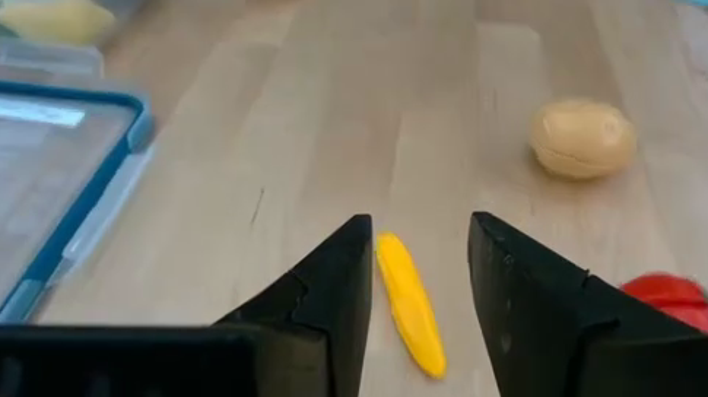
If the lid were pushed a little toward the right edge of the frame, would it get farther from the centre?
no
After a pan to centre the lid that goes twice as far as needed, on which side of centre does the lid end up, left or right?
right
Scanning the photo from top to bottom, which of the lid or the yellow banana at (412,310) would you reach first?
the lid
